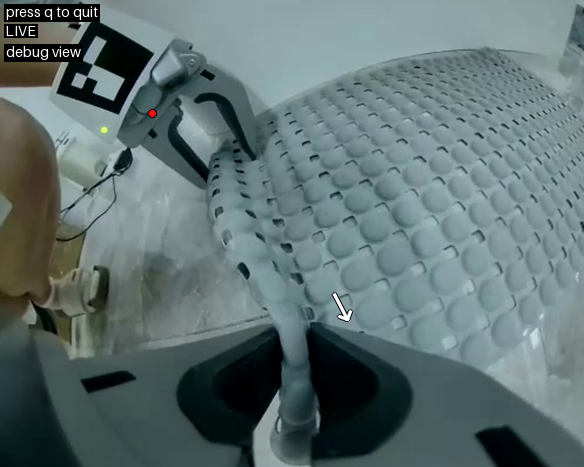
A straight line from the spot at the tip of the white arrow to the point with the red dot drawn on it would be twenty-four centimetres long.
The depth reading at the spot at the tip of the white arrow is twelve centimetres.
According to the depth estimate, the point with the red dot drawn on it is twelve centimetres from the camera.
